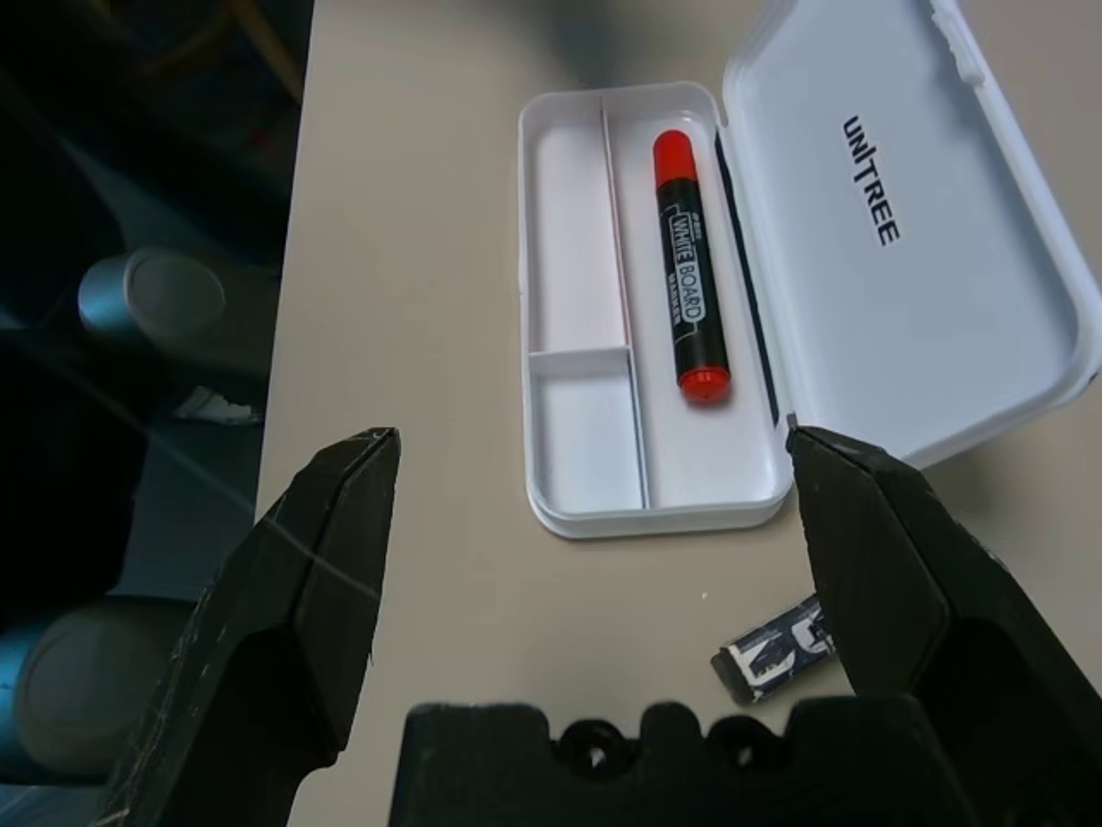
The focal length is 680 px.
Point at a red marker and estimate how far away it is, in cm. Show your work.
Pixel: (691, 283)
Opposite edges: (667, 270), (710, 263)
Size in pixels = √((710 − 667)² + (270 − 263)²) = 44 px
Physical size ≈ 1.5 cm
Depth = focal length × physical size ÷ size in pixels = 680 × 1.5 ÷ 44 = 23.2 cm
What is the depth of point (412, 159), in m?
0.304
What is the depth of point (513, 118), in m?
0.309
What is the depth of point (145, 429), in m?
0.437
